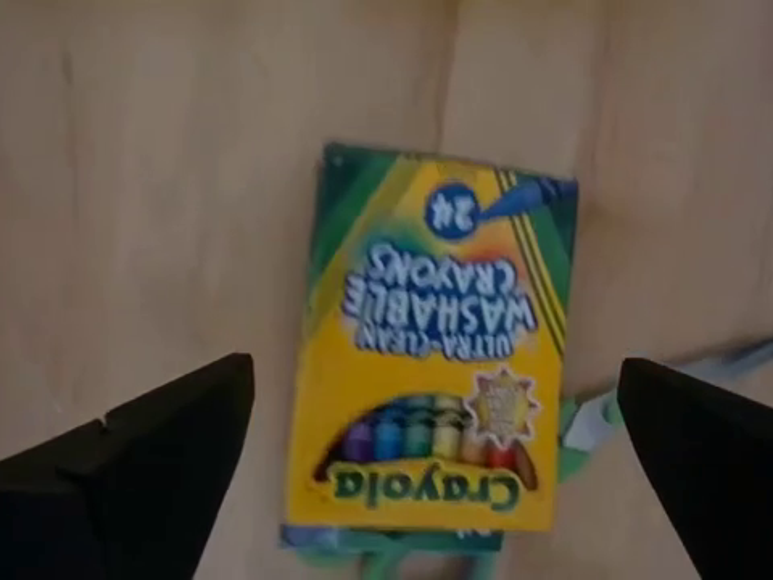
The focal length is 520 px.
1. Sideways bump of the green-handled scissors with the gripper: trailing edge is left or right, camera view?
left
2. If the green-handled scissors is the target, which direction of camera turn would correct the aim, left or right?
right
